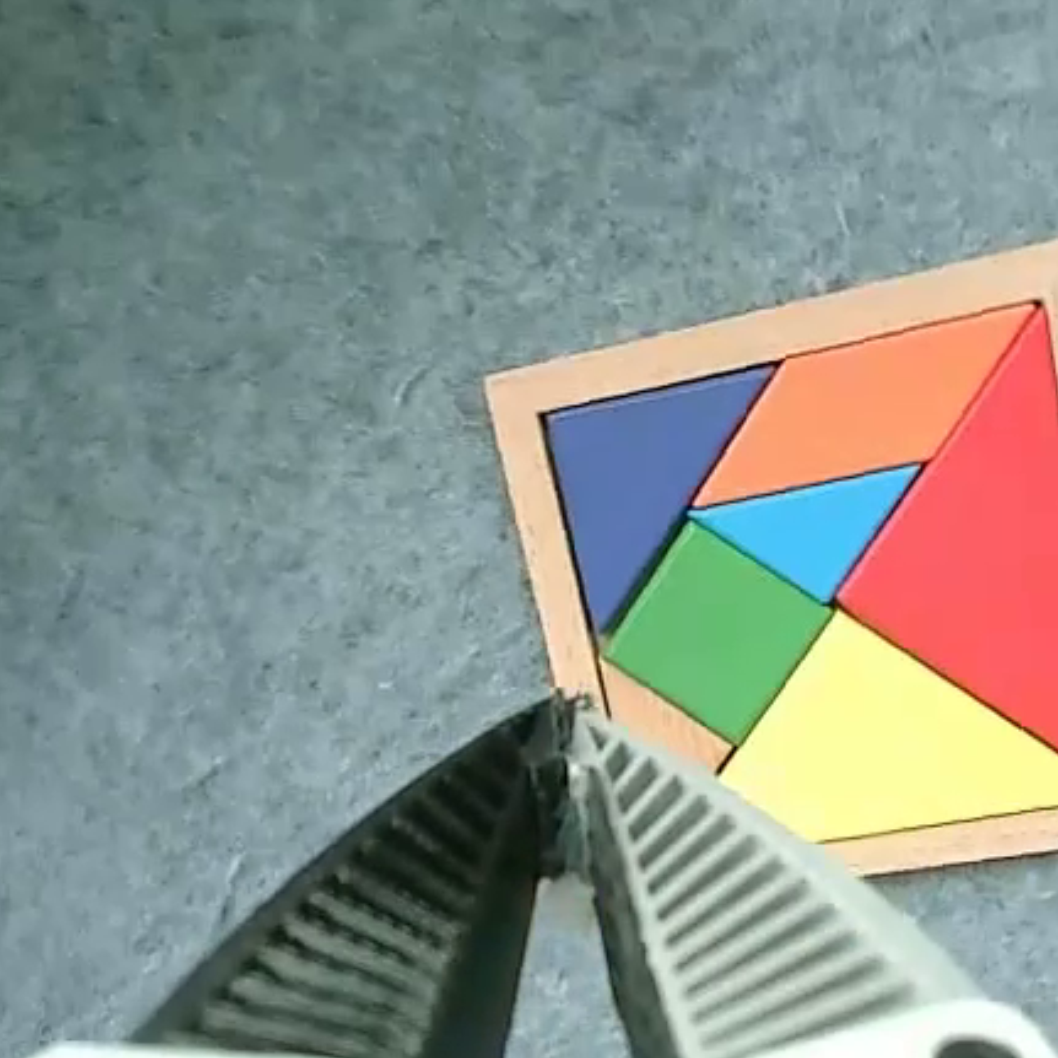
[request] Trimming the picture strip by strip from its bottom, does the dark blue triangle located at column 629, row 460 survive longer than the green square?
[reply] yes
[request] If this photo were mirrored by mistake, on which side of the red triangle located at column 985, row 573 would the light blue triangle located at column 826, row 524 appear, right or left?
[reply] right
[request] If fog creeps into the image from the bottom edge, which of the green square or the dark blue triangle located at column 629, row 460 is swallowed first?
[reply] the green square
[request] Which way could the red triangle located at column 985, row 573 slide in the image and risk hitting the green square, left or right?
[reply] left
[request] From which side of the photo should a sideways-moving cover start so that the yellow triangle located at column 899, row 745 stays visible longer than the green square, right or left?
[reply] left
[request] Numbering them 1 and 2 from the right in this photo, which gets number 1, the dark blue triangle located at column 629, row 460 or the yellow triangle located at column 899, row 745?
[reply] the yellow triangle
